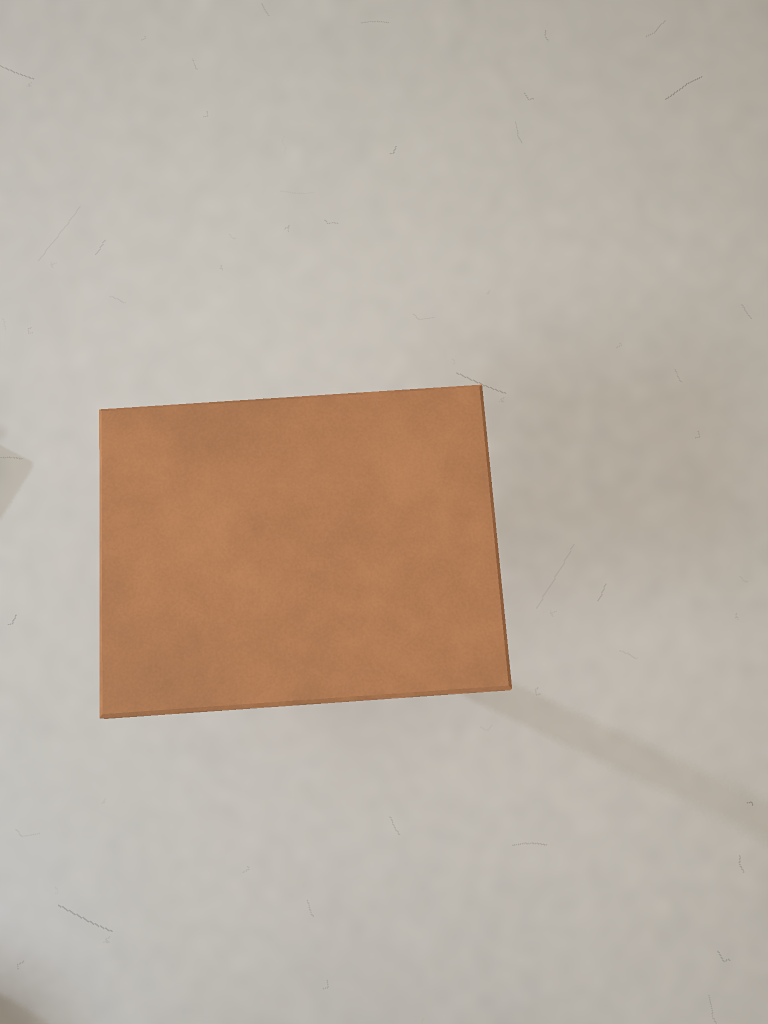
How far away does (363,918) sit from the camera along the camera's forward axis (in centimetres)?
39.5

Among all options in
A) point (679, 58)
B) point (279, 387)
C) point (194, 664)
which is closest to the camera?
point (194, 664)

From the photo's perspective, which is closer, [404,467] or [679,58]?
[404,467]

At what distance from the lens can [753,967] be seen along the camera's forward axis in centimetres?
39.1

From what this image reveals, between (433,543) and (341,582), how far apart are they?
0.093 ft

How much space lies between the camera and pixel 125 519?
282mm

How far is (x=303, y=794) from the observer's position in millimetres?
406

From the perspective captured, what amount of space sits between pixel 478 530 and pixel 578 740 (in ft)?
0.548

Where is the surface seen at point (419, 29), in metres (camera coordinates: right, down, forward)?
(0.018, -0.241, 0.493)

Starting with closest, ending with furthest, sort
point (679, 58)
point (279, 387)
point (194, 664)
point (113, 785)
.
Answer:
point (194, 664), point (113, 785), point (279, 387), point (679, 58)

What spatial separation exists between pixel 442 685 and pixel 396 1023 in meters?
0.191

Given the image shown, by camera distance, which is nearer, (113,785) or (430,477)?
(430,477)

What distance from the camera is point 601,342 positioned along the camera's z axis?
454mm

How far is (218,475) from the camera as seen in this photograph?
285 mm

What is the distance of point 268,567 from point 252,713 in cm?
15.3

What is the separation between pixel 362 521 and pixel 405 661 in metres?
0.042

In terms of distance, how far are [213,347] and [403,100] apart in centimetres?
15.7

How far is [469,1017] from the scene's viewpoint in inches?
15.22

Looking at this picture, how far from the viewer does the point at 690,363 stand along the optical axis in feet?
1.481

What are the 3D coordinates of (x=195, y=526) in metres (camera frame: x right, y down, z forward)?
(-0.054, 0.004, 0.282)

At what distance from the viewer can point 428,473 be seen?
0.938 feet

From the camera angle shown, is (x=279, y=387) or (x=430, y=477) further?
(x=279, y=387)

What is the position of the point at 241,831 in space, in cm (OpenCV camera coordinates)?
(-5.8, 13.1, 40.3)
